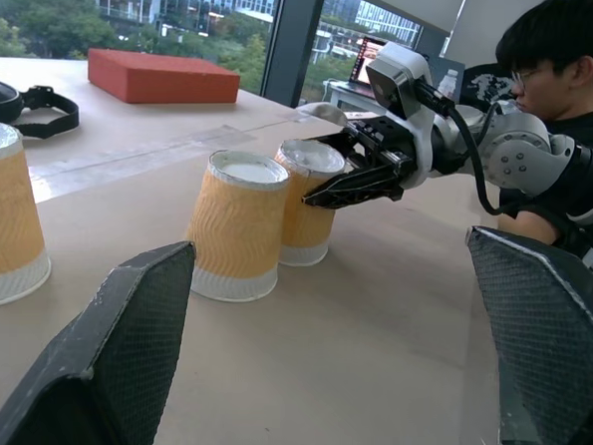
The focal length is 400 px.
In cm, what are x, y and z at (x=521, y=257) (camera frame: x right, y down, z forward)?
(4.5, 0.7, 7.8)

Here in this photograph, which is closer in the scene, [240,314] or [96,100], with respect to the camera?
[240,314]

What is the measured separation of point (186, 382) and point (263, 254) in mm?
97

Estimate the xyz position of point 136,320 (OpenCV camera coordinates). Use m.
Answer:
(-0.028, 0.017, 0.068)

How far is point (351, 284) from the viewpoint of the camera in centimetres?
31.4

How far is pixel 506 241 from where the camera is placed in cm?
8.4

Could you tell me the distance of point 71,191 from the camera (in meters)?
0.34

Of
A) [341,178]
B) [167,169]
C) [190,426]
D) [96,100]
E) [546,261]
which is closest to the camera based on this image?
[546,261]

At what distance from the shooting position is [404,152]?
0.32 meters

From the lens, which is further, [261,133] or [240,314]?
[261,133]

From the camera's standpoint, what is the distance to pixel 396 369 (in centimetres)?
24.3

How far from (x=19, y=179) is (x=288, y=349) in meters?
0.18

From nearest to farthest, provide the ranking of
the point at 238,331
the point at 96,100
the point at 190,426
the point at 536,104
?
the point at 190,426
the point at 238,331
the point at 96,100
the point at 536,104

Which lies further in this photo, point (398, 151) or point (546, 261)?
point (398, 151)

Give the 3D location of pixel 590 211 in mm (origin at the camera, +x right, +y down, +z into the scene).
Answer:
(260, -10, 343)

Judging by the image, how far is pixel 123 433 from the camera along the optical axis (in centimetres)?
6.2

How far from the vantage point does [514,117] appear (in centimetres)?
33.6

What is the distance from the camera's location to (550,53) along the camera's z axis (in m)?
0.78

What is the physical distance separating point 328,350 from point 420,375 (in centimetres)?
6.0

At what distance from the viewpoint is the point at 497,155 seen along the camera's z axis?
13.39 inches

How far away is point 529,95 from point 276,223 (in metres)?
0.82

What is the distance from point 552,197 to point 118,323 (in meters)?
0.39

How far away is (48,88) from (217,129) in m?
0.22
